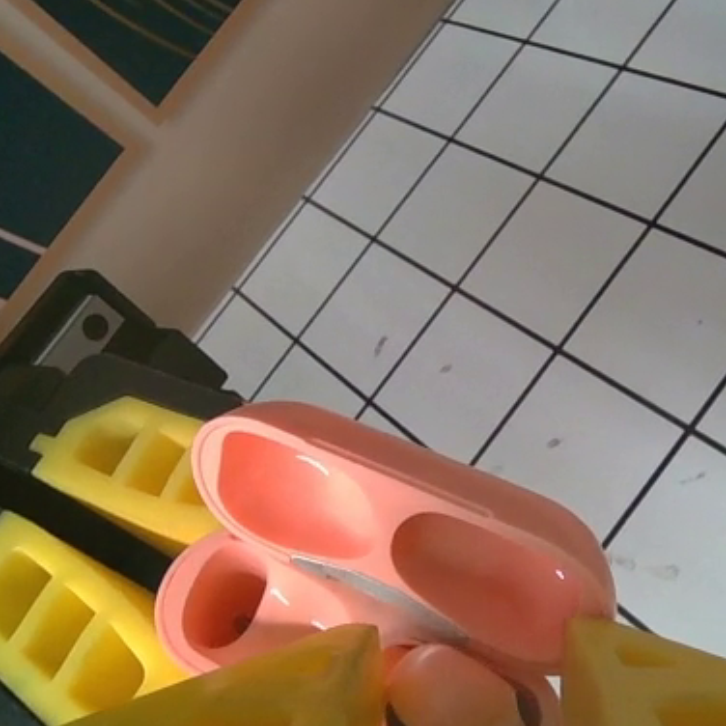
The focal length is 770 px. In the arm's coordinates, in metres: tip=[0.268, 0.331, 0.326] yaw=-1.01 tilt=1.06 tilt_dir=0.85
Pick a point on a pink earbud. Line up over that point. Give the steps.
Pink earbud: pixel (446, 703)
Going straight down, the gripper lands at: (478, 662)
Offset right in the image ≈ -0.003 m
Offset up in the image ≈ -0.005 m
Image right, in the arm's axes = (cos(yaw), sin(yaw)) = (cos(-1.01), sin(-1.01)) = (0.532, -0.847)
Image up, in the arm's axes = (-sin(yaw), cos(yaw)) = (0.847, 0.532)
Move = offset right × image right + offset up × image up = -0.003 × (0.532, -0.847) + (-0.005) × (0.847, 0.532) = (-0.006, 0.000) m
New position = tip + move = (0.268, 0.331) + (-0.006, 0.000) = (0.262, 0.331) m
Distance to move = √((-0.006)² + 0.000²) = 0.006 m
Lined up to begin with (within 0.02 m)? 0.006 < 0.02, so yes
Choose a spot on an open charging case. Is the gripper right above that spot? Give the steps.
Open charging case: pixel (398, 555)
Going straight down, the gripper lands at: (478, 662)
Offset right in the image ≈ -0.006 m
Offset up in the image ≈ 0.012 m
Image right, in the arm's axes = (cos(yaw), sin(yaw)) = (cos(-1.01), sin(-1.01)) = (0.532, -0.847)
Image up, in the arm's axes = (-sin(yaw), cos(yaw)) = (0.847, 0.532)
Move = offset right × image right + offset up × image up = -0.006 × (0.532, -0.847) + 0.012 × (0.847, 0.532) = (0.007, 0.011) m
New position = tip + move = (0.268, 0.331) + (0.007, 0.011) = (0.275, 0.342) m
Distance to move = √(0.007² + 0.011²) = 0.013 m
Lined up (within 0.02 m)? 0.013 < 0.02, so yes
